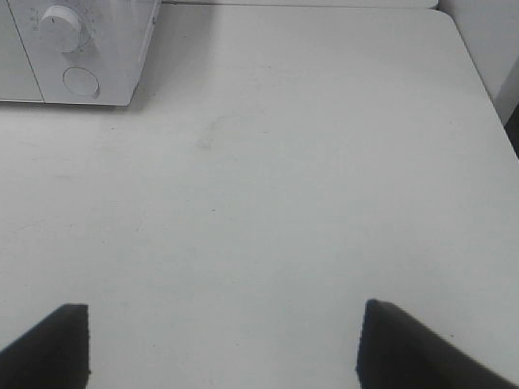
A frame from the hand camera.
the round button at (82, 82) span across: 3 cm
